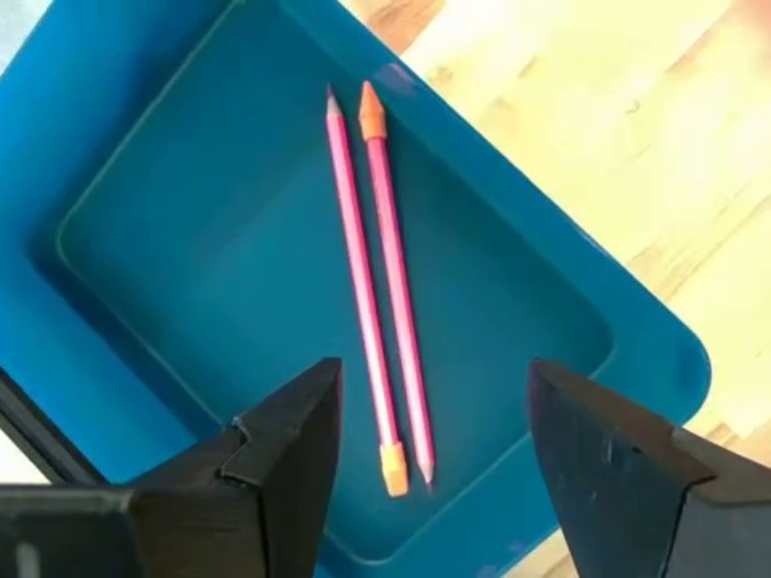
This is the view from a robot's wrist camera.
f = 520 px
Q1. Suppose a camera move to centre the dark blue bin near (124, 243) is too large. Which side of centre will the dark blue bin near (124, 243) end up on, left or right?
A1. right

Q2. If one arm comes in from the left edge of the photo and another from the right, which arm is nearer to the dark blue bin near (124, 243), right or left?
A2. left

